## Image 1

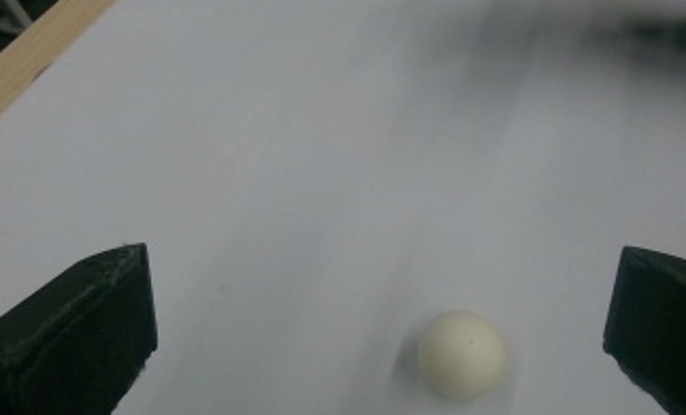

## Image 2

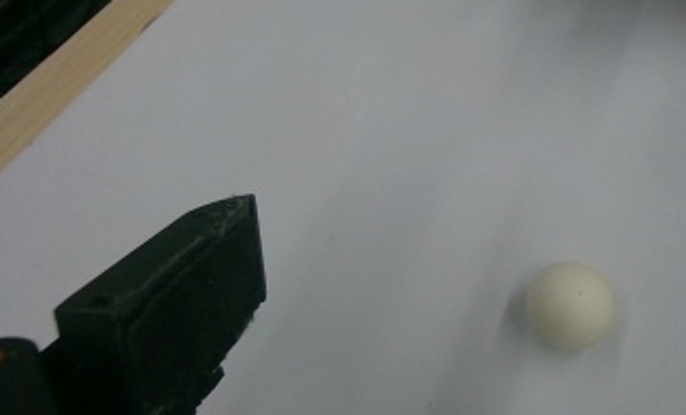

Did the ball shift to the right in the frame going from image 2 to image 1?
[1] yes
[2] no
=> 2
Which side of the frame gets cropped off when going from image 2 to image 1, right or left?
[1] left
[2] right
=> 1
